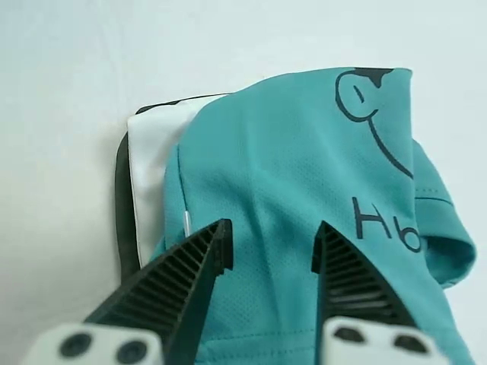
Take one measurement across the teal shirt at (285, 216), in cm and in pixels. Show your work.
True size ~ 13.8 cm
Opposite edges: (164, 216), (456, 216)
Size in the image = 456 - 164 = 292 px
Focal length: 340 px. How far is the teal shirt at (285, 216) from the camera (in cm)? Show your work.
Distance from the camera = focal length * true size / size in the image = 340 * 13.8 / 292 = 16.1 cm
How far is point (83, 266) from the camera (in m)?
0.198
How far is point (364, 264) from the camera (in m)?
0.102
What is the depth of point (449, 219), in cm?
16.4
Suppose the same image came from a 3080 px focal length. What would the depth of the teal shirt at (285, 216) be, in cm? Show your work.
Distance from the camera = focal length * true size / size in the image = 3080 * 13.8 / 292 = 145.6 cm
